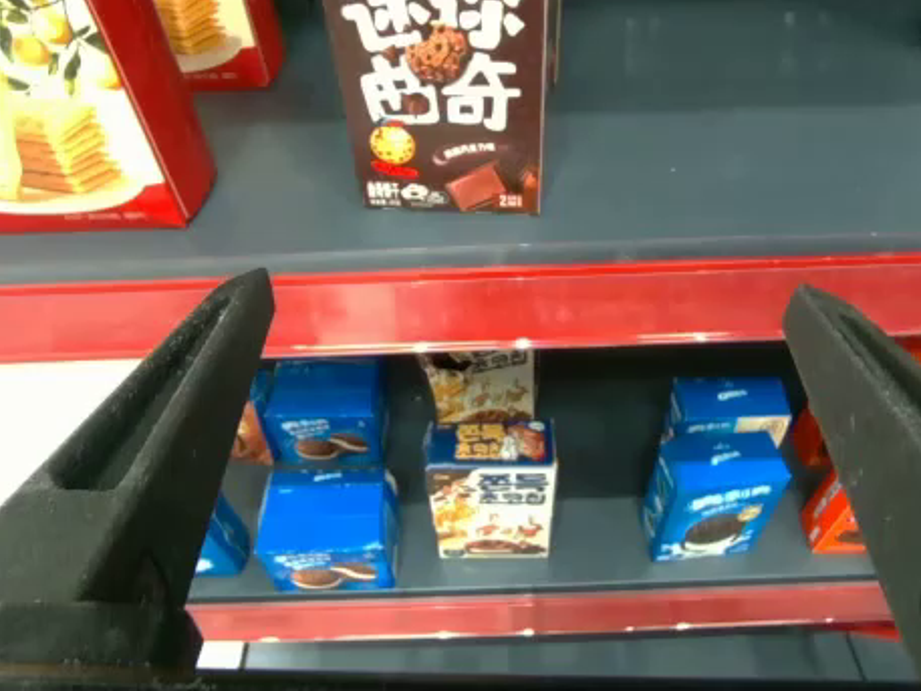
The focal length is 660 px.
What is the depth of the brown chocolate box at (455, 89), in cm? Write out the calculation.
Real size ~ 8.6 cm
Endpoints: (343, 89), (545, 89)
Size in pixels = 545 - 343 = 202 px
Depth = focal length * real size / size in pixels = 660 * 8.6 / 202 = 28.1 cm
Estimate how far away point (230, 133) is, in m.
0.382
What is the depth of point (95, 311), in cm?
30.2
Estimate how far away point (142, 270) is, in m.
0.309
